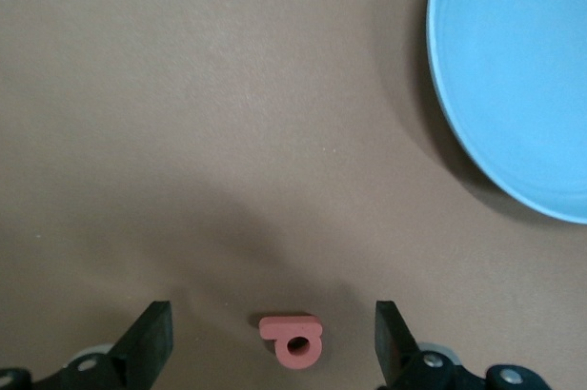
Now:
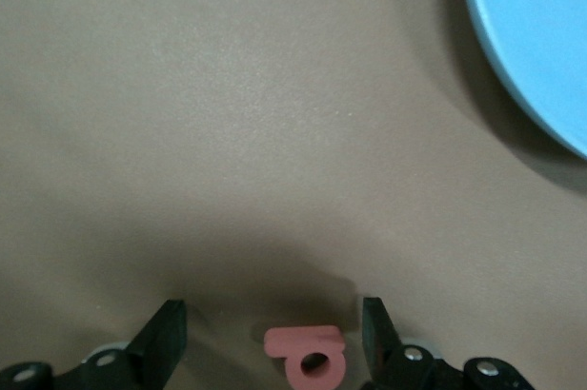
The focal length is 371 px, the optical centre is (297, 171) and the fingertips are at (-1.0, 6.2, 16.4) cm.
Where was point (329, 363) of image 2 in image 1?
[309, 345]
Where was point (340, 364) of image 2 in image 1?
[318, 346]
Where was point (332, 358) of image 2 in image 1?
[311, 341]
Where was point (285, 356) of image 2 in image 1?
[275, 338]
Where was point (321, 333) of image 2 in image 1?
[304, 321]
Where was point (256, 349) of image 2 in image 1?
[252, 332]
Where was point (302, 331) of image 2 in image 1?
[289, 319]
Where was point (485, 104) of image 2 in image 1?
[442, 146]
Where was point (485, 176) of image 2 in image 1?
[439, 202]
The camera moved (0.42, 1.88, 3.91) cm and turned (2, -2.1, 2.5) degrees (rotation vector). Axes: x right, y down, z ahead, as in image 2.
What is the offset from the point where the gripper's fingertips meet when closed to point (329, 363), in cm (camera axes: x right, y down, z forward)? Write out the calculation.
Same point in image 1: (309, 345)
Lens distortion: small
Without the rotation = (309, 345) rotated by (-2, 2.1, -2.5) degrees = (331, 360)
Disparity in y = 360 - 363 = -3 px, too small to triangulate
Estimated depth: about 14.7 cm
Right of the camera = (x - centre x) * depth / focal length = (329 - 297) * 14.7 / 371 = 1.3 cm
Down from the camera = (y - centre y) * depth / focal length = (363 - 171) * 14.7 / 371 = 7.6 cm
Offset = (right, down, depth) - fingertips = (1.3, 7.6, 14.7) - (-1.0, 6.2, 16.4) = (2.3, 1.4, -1.7) cm
Between the fingers? maybe
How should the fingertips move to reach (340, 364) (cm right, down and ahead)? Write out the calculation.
Same point in image 1: (318, 346)
Lens distortion: small
Without the rotation = (318, 346) rotated by (-2, 2.1, -2.5) degrees = (340, 361)
Disparity in y = 361 - 364 = -3 px, too small to triangulate
Estimated depth: about 14.5 cm
Right of the camera = (x - centre x) * depth / focal length = (340 - 297) * 14.5 / 371 = 1.7 cm
Down from the camera = (y - centre y) * depth / focal length = (364 - 171) * 14.5 / 371 = 7.5 cm
Offset = (right, down, depth) - fingertips = (1.7, 7.5, 14.5) - (-1.0, 6.2, 16.4) = (2.7, 1.3, -1.9) cm
Between the fingers? maybe
